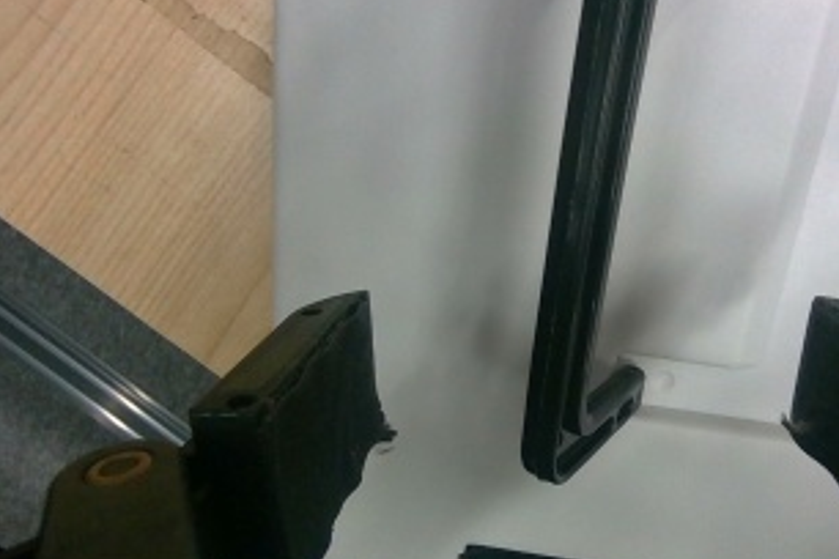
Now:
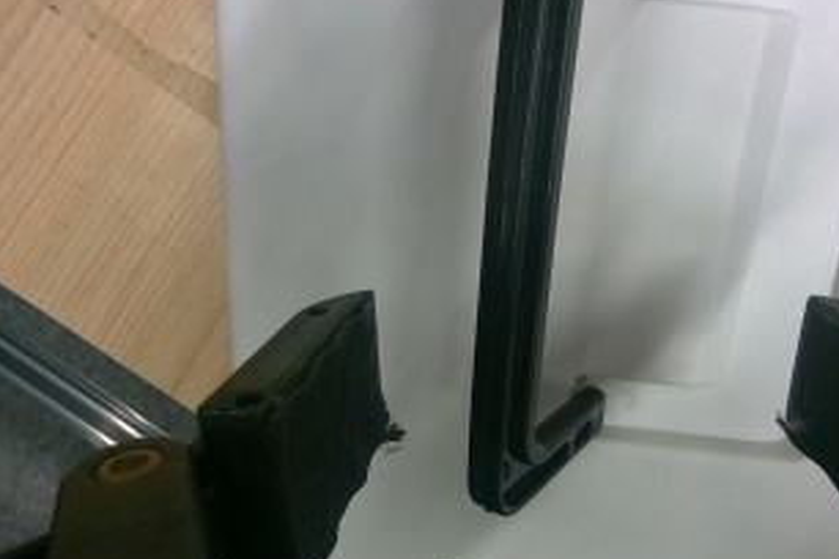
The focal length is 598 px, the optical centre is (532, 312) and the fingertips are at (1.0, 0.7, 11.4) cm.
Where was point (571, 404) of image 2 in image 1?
[611, 381]
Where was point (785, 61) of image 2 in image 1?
out of view
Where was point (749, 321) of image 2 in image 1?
[791, 307]
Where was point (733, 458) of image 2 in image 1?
[766, 442]
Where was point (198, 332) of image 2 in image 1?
[235, 301]
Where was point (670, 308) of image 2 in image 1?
[715, 289]
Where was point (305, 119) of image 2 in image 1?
[360, 90]
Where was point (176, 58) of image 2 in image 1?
[226, 24]
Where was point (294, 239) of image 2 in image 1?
[343, 210]
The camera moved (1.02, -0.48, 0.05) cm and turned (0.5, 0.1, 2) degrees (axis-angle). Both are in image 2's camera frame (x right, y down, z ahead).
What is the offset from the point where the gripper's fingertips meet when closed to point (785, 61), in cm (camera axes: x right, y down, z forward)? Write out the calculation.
In image 1: out of view, so can't triangulate
Depth by eye ~ 12.4 cm
Right of the camera = (x - centre x) * depth / focal length = (785 - 532) * 12.4 / 598 = 5.2 cm
Down from the camera = (y - centre y) * depth / focal length = (61 - 312) * 12.4 / 598 = -5.2 cm
Offset = (right, down, depth) - fingertips = (5.2, -5.2, 12.4) - (1.0, 0.7, 11.4) = (4.2, -5.9, 1.0) cm
Would closing now pinch that exact spot? no
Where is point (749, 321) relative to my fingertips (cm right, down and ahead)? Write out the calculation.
In image 1: (791, 307)
Lens distortion: small
Corrected for the turn = (791, 307) rotated by (-0.5, -0.1, -2) degrees = (789, 303)
Shift in x = 789 - 749 = 40 px
Pixels from centre = 789 - 532 = 257 px
Depth = (focal length * move right - pixels from centre * move ahead) / shift = (598 * 1.02 - 257 * 0.05) / 40 = (609.96 - 12.85) / 40 = 597.11 / 40 = 14.9 cm
Right of the camera = (x - centre x) * depth / focal length = (749 - 532) * 14.9 / 598 = 5.4 cm
Down from the camera = (y - centre y) * depth / focal length = (321 - 312) * 14.9 / 598 = 0.2 cm
Offset = (right, down, depth) - fingertips = (5.4, 0.2, 14.9) - (1.0, 0.7, 11.4) = (4.4, -0.5, 3.5) cm
Would closing now pinch that exact spot? no
